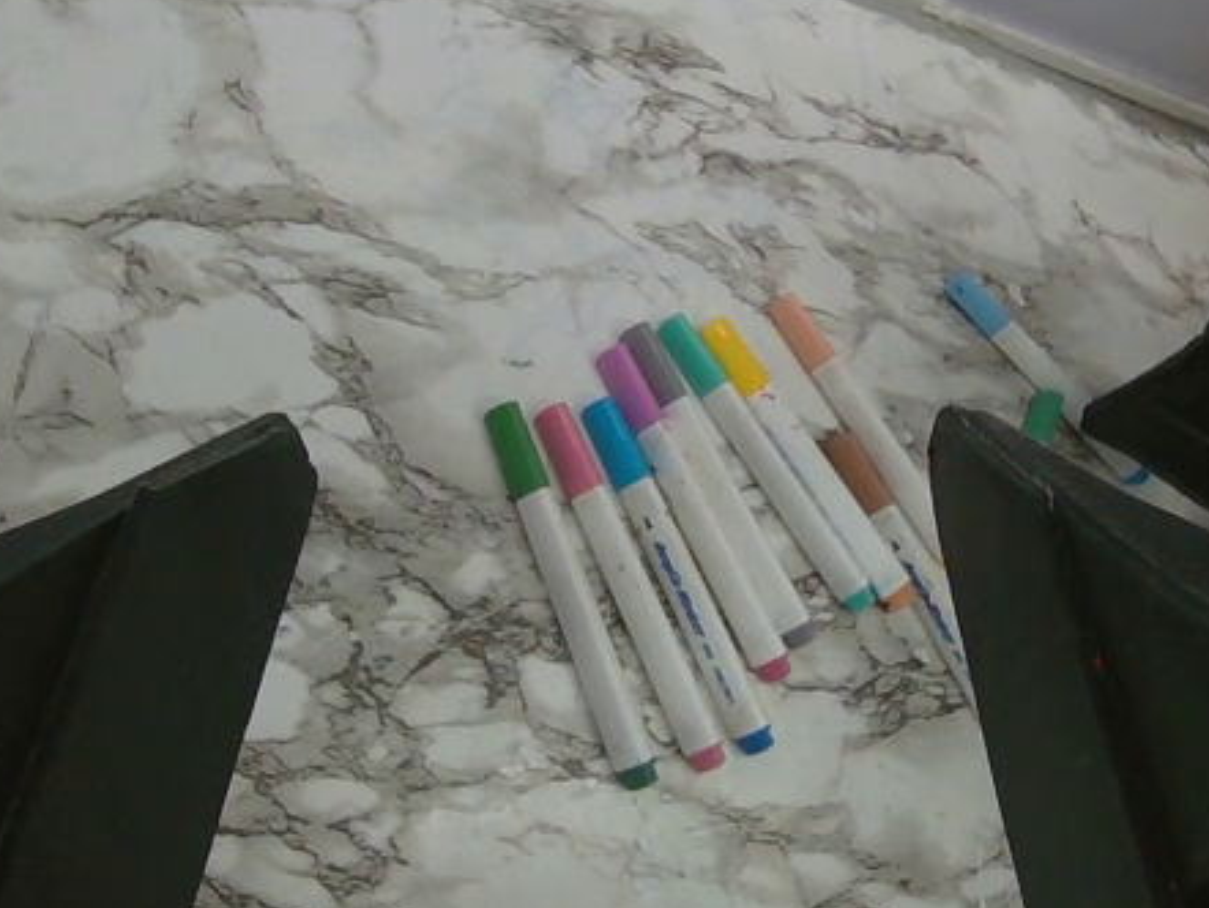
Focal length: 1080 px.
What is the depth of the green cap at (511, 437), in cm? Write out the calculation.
Actual size ≈ 2.8 cm
Opposite edges: (501, 407), (530, 489)
Size in pixels = sqrt((530 - 501)^2 + (489 - 407)^2) = 87 px
Depth = focal length * actual size / size in pixels = 1080 * 2.8 / 87 = 34.8 cm
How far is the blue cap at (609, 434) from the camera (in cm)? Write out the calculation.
Actual size ≈ 3.0 cm
Opposite edges: (593, 402), (634, 483)
Size in pixels = sqrt((634 - 593)^2 + (483 - 402)^2) = 91 px
Depth = focal length * actual size / size in pixels = 1080 * 3.0 / 91 = 35.6 cm
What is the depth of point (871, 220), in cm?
47.0
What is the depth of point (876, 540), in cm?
38.3
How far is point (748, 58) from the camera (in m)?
0.479
